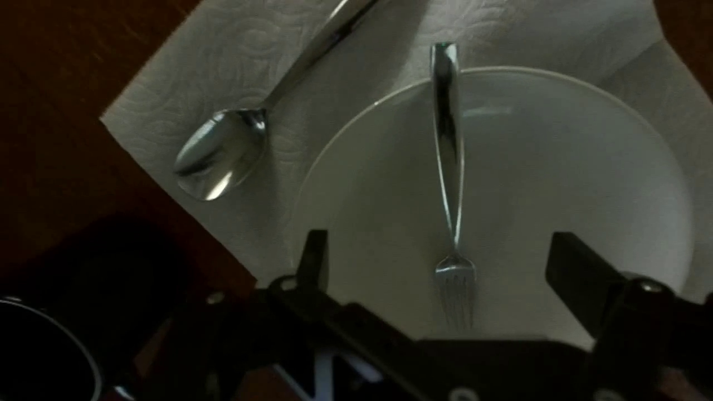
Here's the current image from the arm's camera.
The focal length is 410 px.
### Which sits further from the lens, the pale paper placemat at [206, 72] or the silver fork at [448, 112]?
pale paper placemat

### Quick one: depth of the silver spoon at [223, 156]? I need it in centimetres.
23.2

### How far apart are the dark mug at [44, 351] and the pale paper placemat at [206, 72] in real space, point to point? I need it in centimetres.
18.4

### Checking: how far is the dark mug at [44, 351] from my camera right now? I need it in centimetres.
23.3

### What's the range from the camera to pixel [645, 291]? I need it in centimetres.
11.2

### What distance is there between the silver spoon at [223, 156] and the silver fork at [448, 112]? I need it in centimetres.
12.6

